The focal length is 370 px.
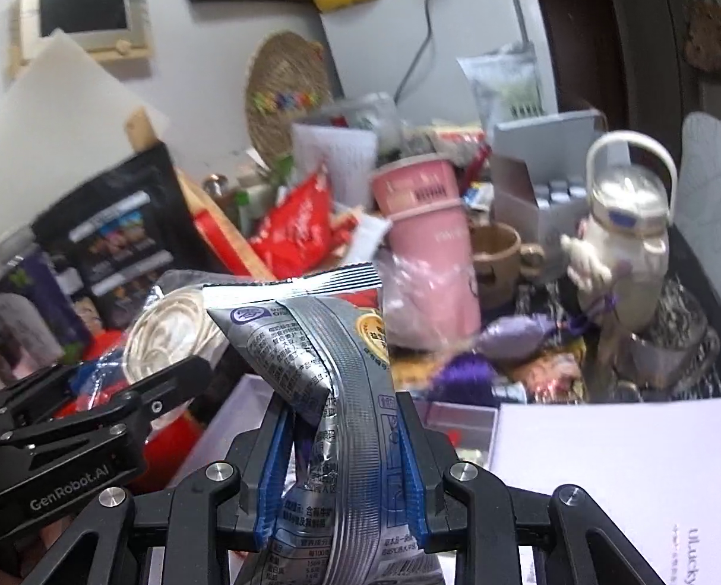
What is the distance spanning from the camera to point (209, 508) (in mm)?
61

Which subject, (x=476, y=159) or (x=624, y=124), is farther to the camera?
(x=624, y=124)

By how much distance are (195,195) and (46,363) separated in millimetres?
186

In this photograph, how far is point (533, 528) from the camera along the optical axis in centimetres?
6.0

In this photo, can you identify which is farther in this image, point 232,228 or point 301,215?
point 301,215

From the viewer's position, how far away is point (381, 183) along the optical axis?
12.60 inches

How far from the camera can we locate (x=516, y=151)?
0.380 m

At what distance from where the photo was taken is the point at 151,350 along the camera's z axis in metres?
0.178

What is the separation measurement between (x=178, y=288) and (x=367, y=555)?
0.181 meters

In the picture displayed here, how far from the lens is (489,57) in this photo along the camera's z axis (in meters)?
0.387

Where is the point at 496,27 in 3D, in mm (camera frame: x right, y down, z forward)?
(300, -569, 594)

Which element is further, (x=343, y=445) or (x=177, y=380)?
(x=177, y=380)

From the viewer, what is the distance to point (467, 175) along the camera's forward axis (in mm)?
340

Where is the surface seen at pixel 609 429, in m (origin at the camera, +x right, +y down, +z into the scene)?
(0.158, 0.084, 0.180)

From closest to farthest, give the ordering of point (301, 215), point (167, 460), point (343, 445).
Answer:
point (343, 445) → point (167, 460) → point (301, 215)

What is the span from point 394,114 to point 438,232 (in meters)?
0.186

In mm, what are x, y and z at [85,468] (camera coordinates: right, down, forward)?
(-88, 57, 83)

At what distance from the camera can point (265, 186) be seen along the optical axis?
1.885 feet

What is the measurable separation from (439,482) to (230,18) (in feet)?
2.683

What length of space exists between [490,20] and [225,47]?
0.551 metres

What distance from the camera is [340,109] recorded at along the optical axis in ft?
1.436

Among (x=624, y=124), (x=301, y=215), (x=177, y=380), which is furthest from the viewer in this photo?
(x=624, y=124)

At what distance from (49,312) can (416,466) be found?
26.8 cm
